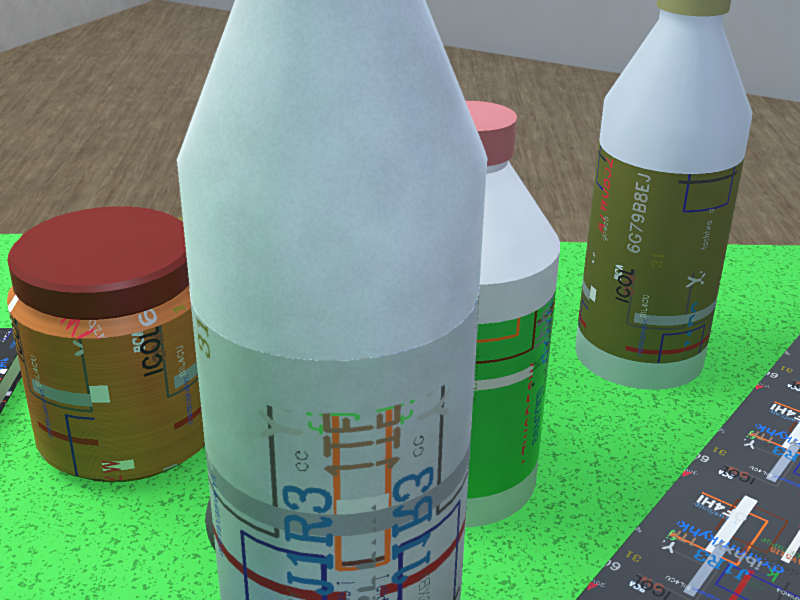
Comparing the point at <539, 249> and the point at <718, 124>, the smaller distance from the camera belongs to the point at <539, 249>.
Comparing the jar at pixel <107, 342> and the point at <462, 425>, the smaller distance from the camera belongs to the point at <462, 425>.
Comparing the point at <480, 304> and the bottle at pixel <663, 202>, the smaller distance from the camera belongs to the point at <480, 304>.
Comparing the point at <733, 238> and the point at <235, 383>, the smaller distance from the camera belongs to the point at <235, 383>.
In this image, the depth of the point at <463, 389> is roughly 272 mm.
In the real scene, the bottle at pixel <663, 202> and the jar at pixel <107, 342> are separated by 238 mm, point to point.
